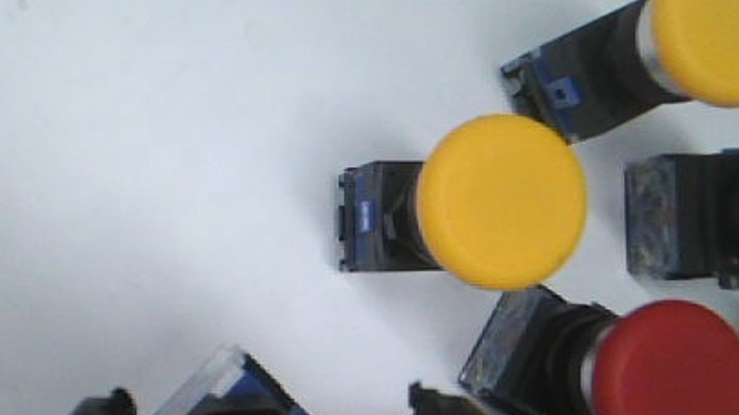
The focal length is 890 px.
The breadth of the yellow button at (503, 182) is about 1.4 inches.
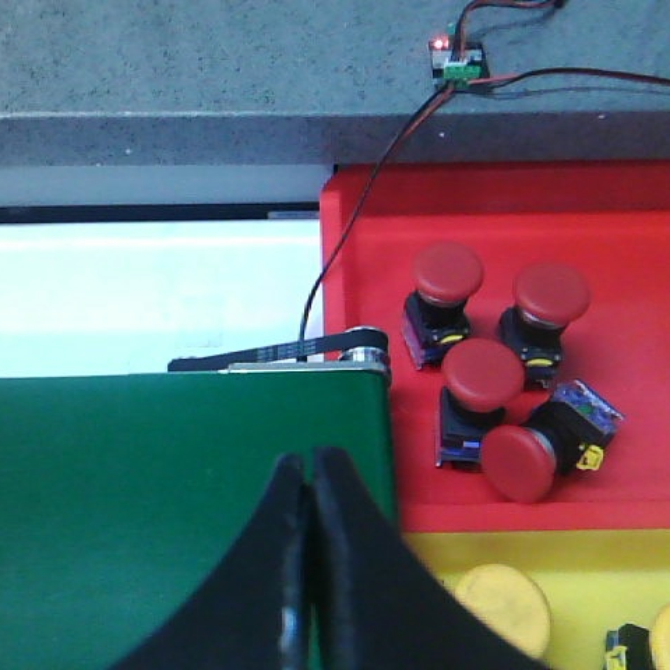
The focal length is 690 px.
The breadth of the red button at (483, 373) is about 1.4 inches.
